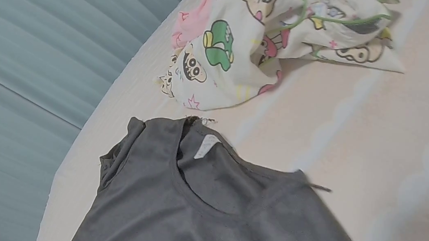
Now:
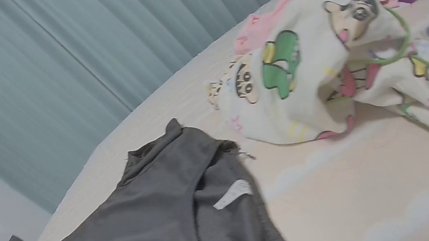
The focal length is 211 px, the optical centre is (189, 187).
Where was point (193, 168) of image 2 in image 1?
[168, 147]
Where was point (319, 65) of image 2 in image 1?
[247, 40]
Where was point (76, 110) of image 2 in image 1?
[24, 143]
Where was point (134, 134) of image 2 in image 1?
[92, 147]
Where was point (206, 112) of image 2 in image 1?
[162, 102]
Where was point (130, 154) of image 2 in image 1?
[102, 159]
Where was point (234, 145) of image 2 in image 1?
[196, 118]
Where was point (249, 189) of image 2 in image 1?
[219, 140]
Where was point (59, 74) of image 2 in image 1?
out of view
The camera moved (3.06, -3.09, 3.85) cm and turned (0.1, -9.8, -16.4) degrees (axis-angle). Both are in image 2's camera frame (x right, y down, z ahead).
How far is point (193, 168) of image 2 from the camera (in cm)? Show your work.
Same point in image 1: (168, 147)
Lens distortion: small
With the camera's turn undone = (168, 147) rotated by (-0.1, 9.8, 16.4) degrees = (216, 148)
Disparity in x = 216 - 193 = 23 px
Pixels from centre = 216 - 189 = 27 px
Depth = (focal length · move right - pixels from centre · move ahead) / disparity = (211 · 3.06 - 27 · 3.85) / 23 = (645.66 - 103.95) / 23 = 541.71 / 23 = 23.6 cm
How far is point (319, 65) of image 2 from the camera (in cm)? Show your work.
Same point in image 1: (247, 40)
Lens distortion: too large to triangulate
Depth by eye ≈ 10.0 cm
